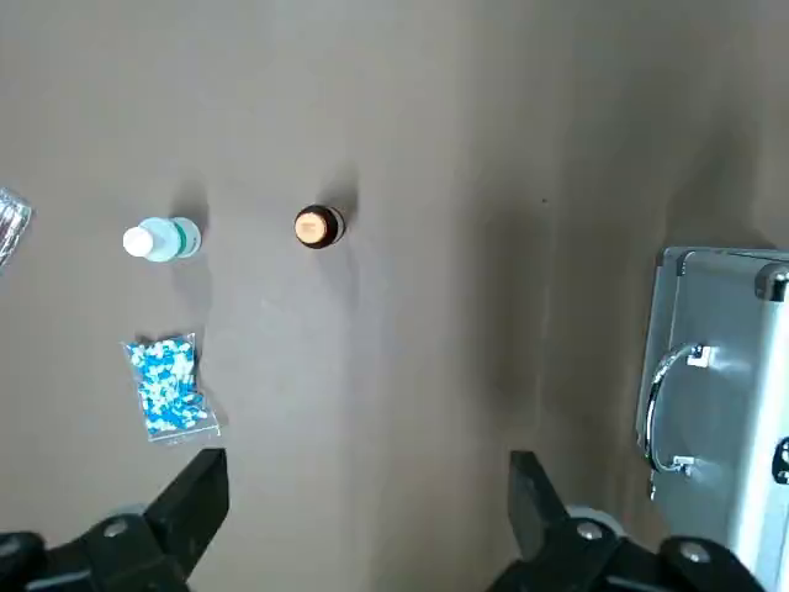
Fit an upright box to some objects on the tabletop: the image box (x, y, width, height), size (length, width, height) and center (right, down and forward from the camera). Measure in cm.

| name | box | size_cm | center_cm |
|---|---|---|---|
| brown glass bottle | [295, 205, 50, 44] | [4.3, 3.8, 9.5] | [-7.4, -7.4, 50.9] |
| white plastic bottle | [123, 217, 78, 46] | [4.4, 3.6, 9.9] | [-24.3, -6.2, 51.2] |

